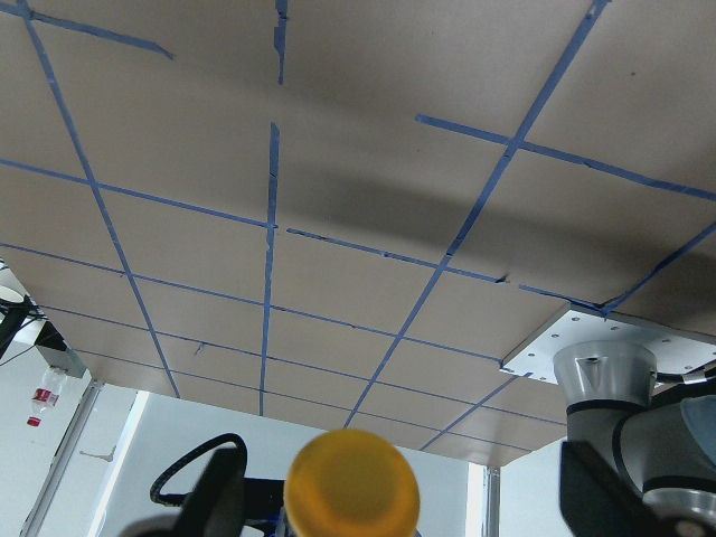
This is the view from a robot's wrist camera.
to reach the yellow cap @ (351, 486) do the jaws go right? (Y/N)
N
